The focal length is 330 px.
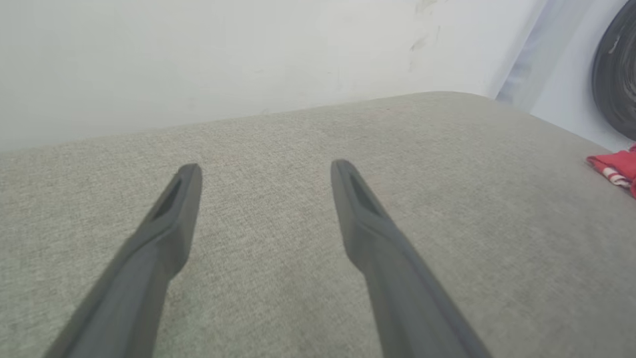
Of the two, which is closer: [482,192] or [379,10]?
[482,192]

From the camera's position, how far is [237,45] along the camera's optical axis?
1.416 ft

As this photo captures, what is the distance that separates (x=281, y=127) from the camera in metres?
0.298

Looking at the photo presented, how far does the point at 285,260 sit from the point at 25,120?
35.9 cm

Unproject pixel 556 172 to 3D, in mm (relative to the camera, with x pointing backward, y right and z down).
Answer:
(-326, 222, -7)

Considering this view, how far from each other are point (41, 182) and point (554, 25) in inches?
41.23

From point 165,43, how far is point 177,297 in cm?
34.1

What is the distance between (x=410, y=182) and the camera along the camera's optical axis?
0.822 ft

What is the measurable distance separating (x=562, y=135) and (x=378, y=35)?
1.065ft

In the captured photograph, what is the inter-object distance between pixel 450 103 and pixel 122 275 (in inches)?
18.25

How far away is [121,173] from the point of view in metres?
0.198

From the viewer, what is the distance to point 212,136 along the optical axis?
262mm

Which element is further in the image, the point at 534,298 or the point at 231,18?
the point at 231,18

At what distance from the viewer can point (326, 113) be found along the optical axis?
1.155ft

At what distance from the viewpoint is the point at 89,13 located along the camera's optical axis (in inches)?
11.93

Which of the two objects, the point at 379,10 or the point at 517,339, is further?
the point at 379,10

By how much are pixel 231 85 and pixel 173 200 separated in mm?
413

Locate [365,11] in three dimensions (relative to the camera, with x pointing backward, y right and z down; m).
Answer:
(-0.540, 0.080, -0.282)

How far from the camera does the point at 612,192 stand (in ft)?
1.045

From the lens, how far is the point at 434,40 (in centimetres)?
68.8

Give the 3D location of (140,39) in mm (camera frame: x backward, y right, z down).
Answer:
(-350, -207, -162)

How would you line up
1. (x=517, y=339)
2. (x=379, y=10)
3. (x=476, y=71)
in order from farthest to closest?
(x=476, y=71) > (x=379, y=10) > (x=517, y=339)

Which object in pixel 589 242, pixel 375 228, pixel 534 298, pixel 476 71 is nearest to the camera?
pixel 375 228
